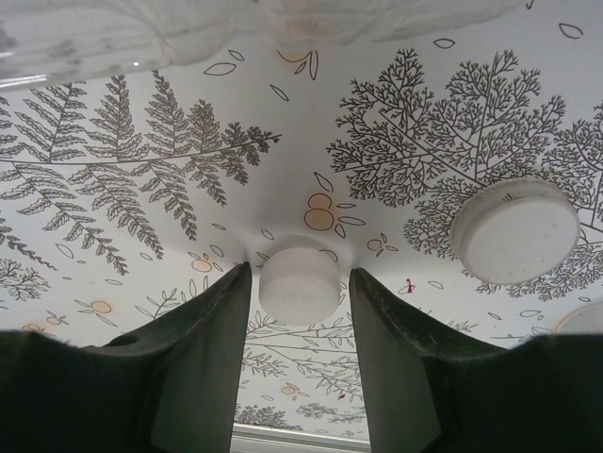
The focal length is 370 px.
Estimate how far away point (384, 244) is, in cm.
14.3
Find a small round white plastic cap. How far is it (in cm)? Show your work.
Location: (300, 288)
Edge pixels: (260, 283), (340, 289)
Apparent size = sqrt((340 - 260)^2 + (289 - 283)^2) = 80 px
Physical size ≈ 3.1 cm
Depth = focal length * physical size / apparent size = 370 * 3.1 / 80 = 14.3 cm
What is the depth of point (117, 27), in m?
0.10
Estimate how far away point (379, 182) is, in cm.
12.6
